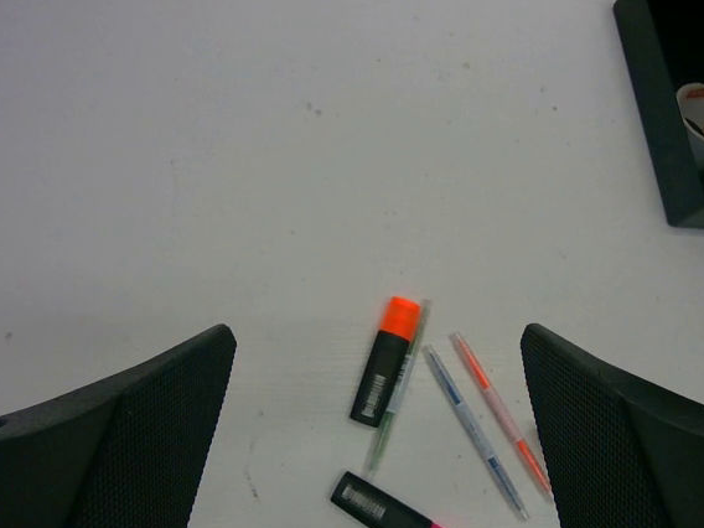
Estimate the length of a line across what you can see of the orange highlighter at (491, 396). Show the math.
True size ≈ 14.7 cm
Edges: (453, 333), (550, 494)
Apparent size = √((550 − 453)² + (494 − 333)²) = 188 px
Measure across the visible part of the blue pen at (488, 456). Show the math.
True size ≈ 15.3 cm
Edges: (425, 346), (525, 519)
Apparent size = √((525 − 425)² + (519 − 346)²) = 200 px
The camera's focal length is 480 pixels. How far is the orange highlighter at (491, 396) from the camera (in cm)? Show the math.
Depth = focal length × true size ÷ apparent size = 480 × 14.7 ÷ 188 = 37.5 cm
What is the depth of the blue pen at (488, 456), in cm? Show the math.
Depth = focal length × true size ÷ apparent size = 480 × 15.3 ÷ 200 = 36.7 cm
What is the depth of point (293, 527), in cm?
33.7
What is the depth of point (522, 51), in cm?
54.7
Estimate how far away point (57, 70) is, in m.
0.429
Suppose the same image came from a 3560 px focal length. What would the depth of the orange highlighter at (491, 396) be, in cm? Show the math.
Depth = focal length × true size ÷ apparent size = 3560 × 14.7 ÷ 188 = 278.4 cm
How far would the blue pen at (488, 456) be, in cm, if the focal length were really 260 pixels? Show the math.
Depth = focal length × true size ÷ apparent size = 260 × 15.3 ÷ 200 = 19.9 cm
